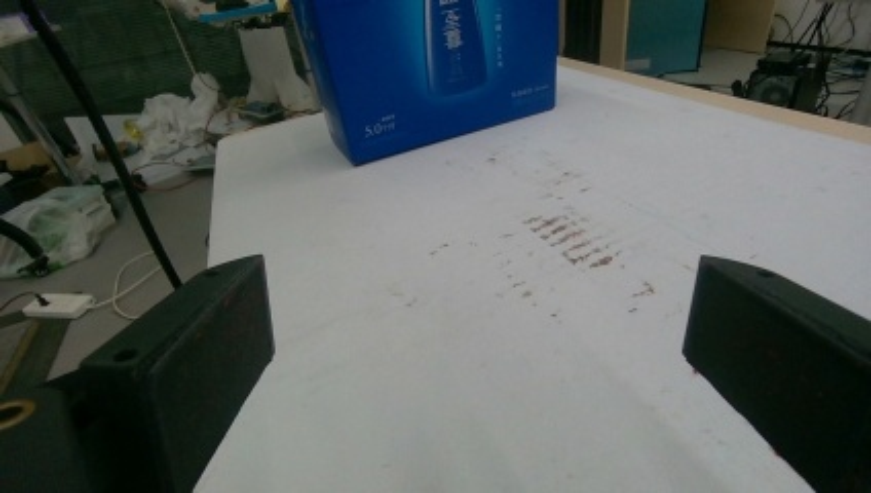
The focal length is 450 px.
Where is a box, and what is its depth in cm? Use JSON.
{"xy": [434, 68], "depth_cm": 43.6}
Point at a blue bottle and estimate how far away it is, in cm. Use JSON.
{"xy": [455, 44], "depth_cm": 43.1}
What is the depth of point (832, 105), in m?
2.134
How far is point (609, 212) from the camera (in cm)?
32.0
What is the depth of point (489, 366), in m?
0.219
